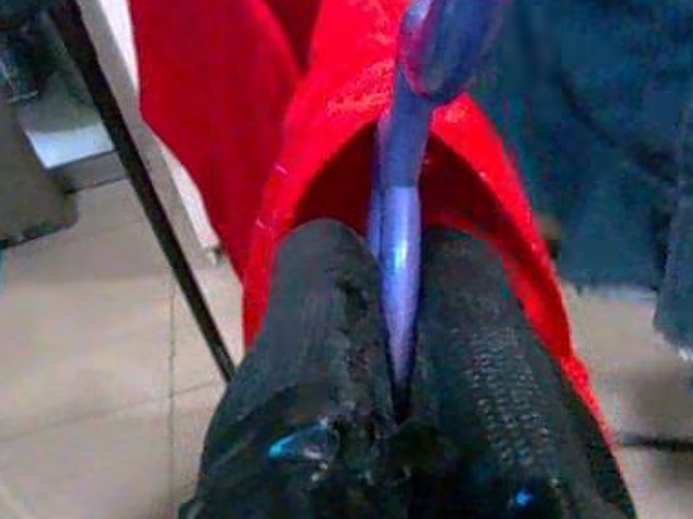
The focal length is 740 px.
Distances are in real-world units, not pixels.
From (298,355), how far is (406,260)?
0.02 metres

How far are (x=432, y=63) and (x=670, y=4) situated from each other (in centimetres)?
52.4

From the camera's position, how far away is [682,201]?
54.4 centimetres

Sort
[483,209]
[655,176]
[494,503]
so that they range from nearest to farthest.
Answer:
[494,503] < [483,209] < [655,176]

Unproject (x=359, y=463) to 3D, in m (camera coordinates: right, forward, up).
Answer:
(0.001, 0.058, -0.016)

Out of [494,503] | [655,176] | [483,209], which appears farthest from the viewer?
[655,176]

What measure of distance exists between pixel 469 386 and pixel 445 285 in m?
0.01

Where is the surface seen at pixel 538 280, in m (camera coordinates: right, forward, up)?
(0.028, 0.110, -0.003)

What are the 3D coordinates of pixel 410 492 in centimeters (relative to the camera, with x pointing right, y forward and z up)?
(0.5, 6.1, -1.9)

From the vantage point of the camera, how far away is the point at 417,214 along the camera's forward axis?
0.08 m

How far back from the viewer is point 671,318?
1.821 ft

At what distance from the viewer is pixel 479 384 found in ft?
0.21

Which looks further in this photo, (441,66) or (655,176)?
(655,176)

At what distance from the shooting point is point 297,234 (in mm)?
84

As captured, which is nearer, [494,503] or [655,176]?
[494,503]

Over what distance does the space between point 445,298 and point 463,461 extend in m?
0.02

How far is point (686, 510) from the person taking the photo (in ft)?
2.98

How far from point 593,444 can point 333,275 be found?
0.03 meters

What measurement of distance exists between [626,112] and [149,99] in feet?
1.41

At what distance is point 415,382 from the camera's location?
0.224ft

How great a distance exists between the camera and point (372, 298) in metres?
0.07

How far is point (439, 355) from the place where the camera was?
6.8 cm
